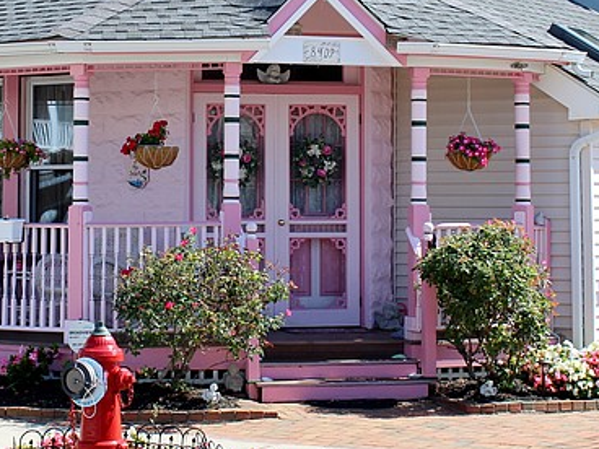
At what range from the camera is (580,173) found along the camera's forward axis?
1615cm

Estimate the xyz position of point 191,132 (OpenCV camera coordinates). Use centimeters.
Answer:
(-114, -97, 1550)

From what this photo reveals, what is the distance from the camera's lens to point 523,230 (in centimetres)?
1479

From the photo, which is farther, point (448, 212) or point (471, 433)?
point (448, 212)

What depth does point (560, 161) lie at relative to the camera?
16.4m

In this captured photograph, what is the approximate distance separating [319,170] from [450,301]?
104 inches

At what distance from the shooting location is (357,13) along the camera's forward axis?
46.1 ft

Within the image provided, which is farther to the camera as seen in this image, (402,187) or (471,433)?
(402,187)

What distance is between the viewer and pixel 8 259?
1520 centimetres

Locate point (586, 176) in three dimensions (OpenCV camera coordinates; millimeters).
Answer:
(3106, -524, 16160)

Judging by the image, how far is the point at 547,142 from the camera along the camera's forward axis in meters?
16.4

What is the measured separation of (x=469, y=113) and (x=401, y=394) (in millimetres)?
3818

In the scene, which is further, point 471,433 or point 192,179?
point 192,179

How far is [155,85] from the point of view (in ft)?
50.6

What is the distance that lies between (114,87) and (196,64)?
138cm

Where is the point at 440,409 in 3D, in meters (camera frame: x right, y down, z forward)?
(1.30, 1.70, 13.82)

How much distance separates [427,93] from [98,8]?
3981 millimetres

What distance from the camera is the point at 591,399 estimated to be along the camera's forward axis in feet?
46.2

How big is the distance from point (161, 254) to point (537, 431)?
3868 mm

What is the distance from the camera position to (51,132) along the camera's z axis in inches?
624

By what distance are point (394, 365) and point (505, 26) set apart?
3.70 m
